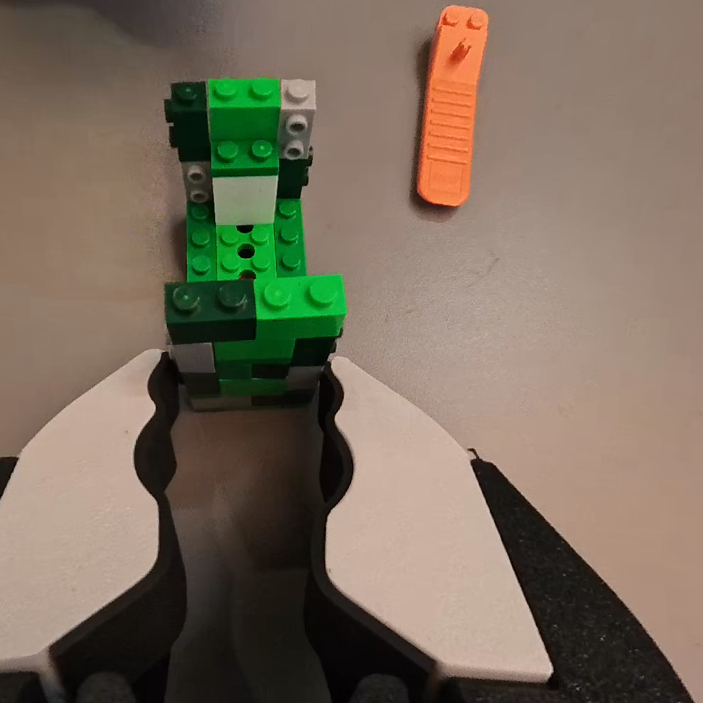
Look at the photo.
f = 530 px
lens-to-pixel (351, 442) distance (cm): 9.7
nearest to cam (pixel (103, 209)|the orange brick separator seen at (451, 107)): pixel (103, 209)
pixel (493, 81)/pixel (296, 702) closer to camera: pixel (296, 702)
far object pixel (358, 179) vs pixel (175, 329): pixel (358, 179)
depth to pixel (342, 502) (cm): 8.3
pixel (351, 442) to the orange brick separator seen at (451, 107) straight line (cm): 13.6
